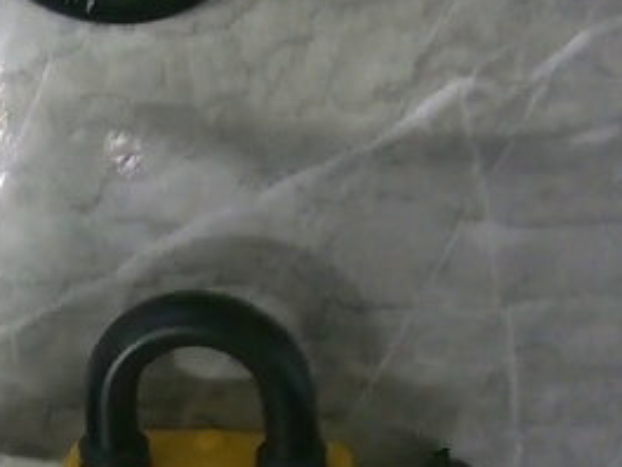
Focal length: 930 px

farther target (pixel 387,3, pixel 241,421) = pixel 241,421
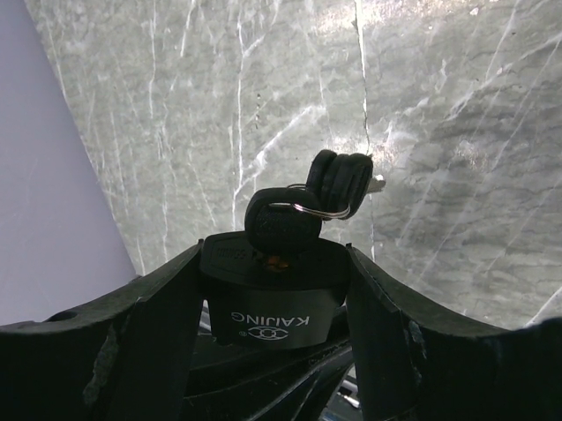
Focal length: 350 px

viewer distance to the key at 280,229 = 12.0 cm
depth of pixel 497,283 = 24.7 cm
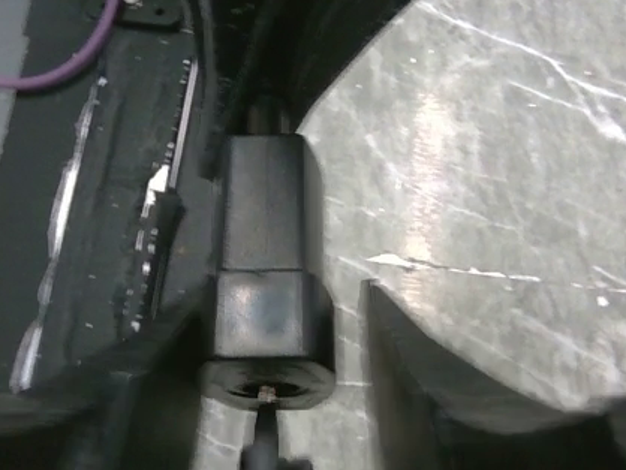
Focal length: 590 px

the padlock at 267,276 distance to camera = 10.7 cm
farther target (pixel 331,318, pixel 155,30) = pixel 155,30
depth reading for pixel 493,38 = 42.8 cm
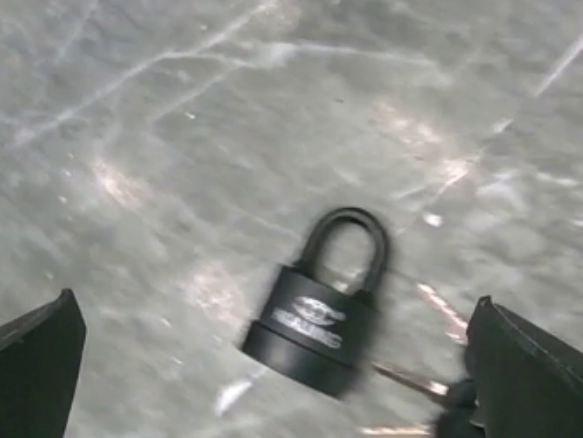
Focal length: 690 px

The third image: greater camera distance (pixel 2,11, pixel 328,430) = pixel 2,11
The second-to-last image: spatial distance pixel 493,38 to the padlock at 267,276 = 38.1 cm
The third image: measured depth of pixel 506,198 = 39.9 cm
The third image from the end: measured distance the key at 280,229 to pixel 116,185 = 52.3 cm
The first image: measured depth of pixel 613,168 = 12.7 cm
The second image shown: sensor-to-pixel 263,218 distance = 11.9 cm
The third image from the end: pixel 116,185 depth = 56.6 cm
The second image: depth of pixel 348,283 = 12.4 cm
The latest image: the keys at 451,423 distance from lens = 31.7 cm
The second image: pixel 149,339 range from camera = 8.0 cm
